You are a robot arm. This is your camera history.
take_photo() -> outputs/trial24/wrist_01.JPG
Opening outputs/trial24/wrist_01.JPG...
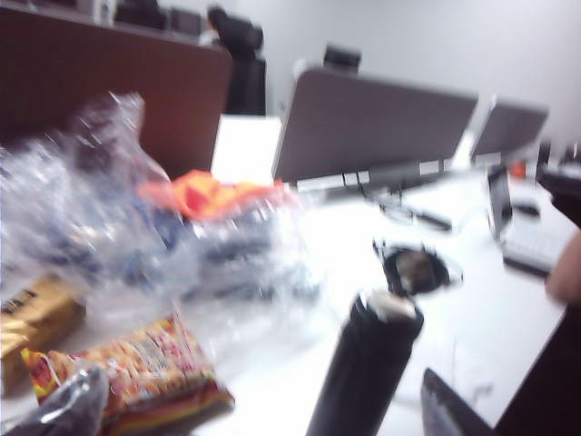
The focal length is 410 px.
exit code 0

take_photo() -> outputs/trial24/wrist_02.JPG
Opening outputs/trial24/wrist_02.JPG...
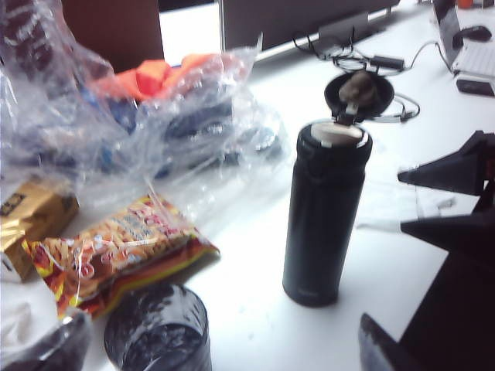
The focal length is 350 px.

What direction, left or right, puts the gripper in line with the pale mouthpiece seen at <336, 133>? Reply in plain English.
To grasp the pale mouthpiece seen at <336, 133>, the jaws have to slide right.
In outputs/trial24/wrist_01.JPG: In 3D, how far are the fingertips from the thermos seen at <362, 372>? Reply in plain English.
The thermos seen at <362, 372> lies roughly 27.3 centimeters from the fingertips.
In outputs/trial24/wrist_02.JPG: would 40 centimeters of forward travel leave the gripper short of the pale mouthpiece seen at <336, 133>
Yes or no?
no
